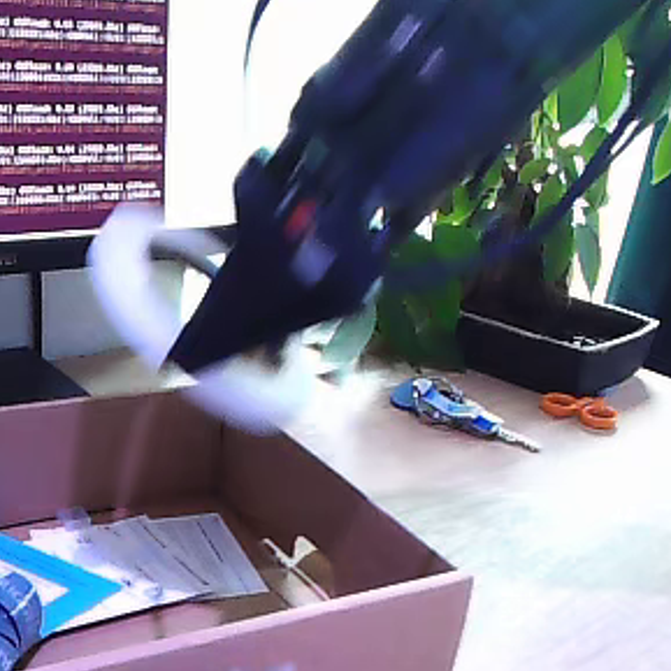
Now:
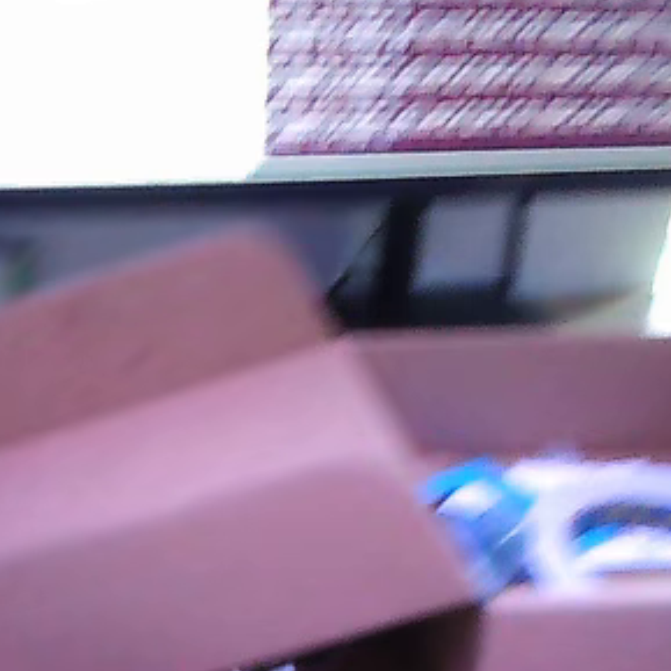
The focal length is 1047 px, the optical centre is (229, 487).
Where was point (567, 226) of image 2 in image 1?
[81, 289]
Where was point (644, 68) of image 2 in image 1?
[111, 147]
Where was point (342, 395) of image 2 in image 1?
out of view
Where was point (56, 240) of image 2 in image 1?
out of view
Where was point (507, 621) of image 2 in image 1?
out of view
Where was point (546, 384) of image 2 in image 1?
[49, 454]
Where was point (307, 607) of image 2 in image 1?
out of view
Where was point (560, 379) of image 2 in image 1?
[61, 448]
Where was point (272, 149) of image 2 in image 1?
out of view
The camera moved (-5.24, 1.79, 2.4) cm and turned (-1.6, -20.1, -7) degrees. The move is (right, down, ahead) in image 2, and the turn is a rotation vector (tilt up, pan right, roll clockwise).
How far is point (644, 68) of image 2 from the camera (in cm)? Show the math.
In image 1: (111, 147)
Lens distortion: small
Corrected for the turn = (111, 147) rotated by (1.6, 20.1, 7) degrees = (530, 114)
Disparity in x = 530 − 644 = -114 px
Pixels from centre = 530 − 229 = 301 px
Depth = (focal length × move right − pixels from centre × move ahead) / disparity = (1047 × (-5.24) − 301 × 2.4) / (-114) = (-5486.28 − 722.4) / (-114) = -6208.68 / (-114) = 54.5 cm
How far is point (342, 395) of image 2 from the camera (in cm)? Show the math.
In image 1: out of view, so can't triangulate
Estimated depth ≈ 42.9 cm
